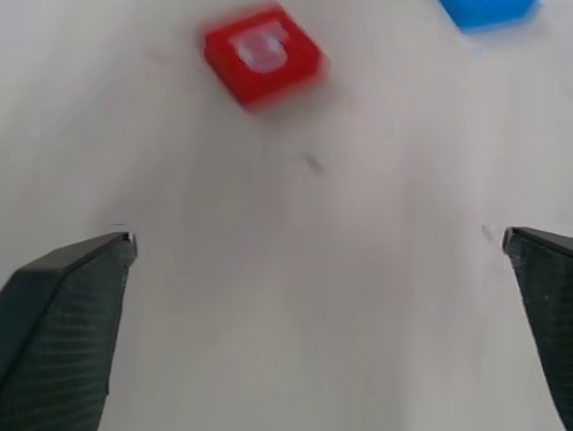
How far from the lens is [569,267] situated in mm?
81

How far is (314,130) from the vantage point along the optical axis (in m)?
0.19

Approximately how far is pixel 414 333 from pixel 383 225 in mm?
36

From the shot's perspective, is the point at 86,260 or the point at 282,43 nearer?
the point at 86,260

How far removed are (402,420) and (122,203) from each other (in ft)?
0.34

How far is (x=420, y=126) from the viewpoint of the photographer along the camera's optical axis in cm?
19.2

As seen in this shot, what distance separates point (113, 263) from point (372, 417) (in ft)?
0.27

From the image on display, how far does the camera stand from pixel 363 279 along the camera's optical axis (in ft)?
0.53

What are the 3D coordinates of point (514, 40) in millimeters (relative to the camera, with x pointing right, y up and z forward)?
(92, 71, 217)

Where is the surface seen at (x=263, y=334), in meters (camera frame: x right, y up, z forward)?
(-0.006, -0.033, 0.150)

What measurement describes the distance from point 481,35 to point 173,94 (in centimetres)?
12.6

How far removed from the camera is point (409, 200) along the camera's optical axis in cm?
17.7

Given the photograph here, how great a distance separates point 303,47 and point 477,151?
0.07 meters

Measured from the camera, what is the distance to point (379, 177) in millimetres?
181

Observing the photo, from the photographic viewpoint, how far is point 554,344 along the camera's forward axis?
0.09 m

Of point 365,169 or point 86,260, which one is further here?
point 365,169

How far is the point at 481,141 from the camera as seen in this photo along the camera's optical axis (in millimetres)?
190

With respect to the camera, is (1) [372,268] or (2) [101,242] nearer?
(2) [101,242]

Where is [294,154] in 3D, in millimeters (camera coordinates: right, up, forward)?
(3, 21, 184)

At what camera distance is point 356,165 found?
18.3cm

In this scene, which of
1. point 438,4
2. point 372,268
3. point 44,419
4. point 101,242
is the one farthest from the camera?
point 438,4

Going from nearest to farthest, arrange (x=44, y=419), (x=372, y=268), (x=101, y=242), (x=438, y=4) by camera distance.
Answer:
1. (x=44, y=419)
2. (x=101, y=242)
3. (x=372, y=268)
4. (x=438, y=4)

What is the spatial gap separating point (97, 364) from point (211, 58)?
0.14 m
